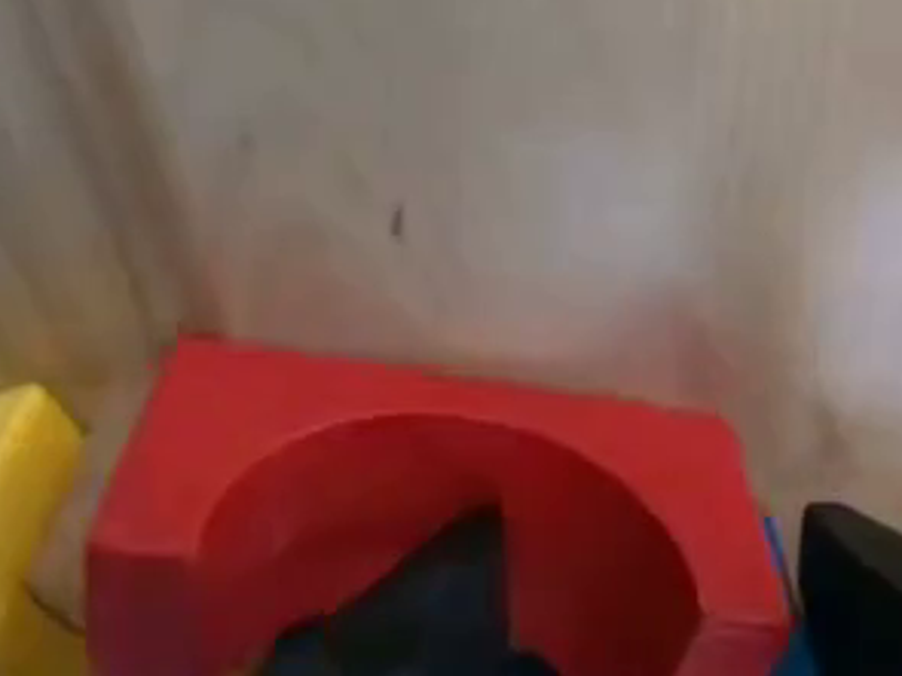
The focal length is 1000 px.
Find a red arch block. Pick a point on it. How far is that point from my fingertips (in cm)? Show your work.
Where the fingertips would meet: pixel (662, 552), depth ≈ 10.9 cm
Red arch block: pixel (307, 460), depth ≈ 9.4 cm
Ahead = object depth - fingertip depth = 9.4 - 10.9 = -1.5 cm
Right of the fingertips ≈ -3.5 cm
Down from the fingertips ≈ -1.1 cm
Distance = sqrt(ahead^2 + right^2 + down^2) = sqrt((-1.5)^2 + (-3.5)^2 + (-1.1)^2) = 4.0 cm
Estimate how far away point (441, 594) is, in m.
0.08
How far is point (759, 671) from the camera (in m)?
0.09
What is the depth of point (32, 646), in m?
0.10
